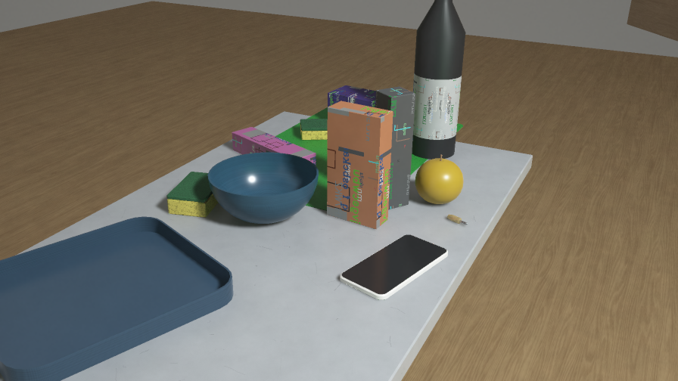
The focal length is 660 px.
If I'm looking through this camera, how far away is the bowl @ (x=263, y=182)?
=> 108.6 centimeters
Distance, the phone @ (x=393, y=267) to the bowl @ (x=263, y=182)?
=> 30.7 centimeters
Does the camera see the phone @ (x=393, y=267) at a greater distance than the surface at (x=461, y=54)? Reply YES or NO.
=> NO
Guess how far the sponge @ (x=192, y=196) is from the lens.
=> 101.6 centimeters
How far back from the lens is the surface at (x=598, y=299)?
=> 201.8 centimeters
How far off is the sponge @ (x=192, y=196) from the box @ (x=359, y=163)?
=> 26.5 centimeters
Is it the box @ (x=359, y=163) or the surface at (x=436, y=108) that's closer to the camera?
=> The box @ (x=359, y=163)
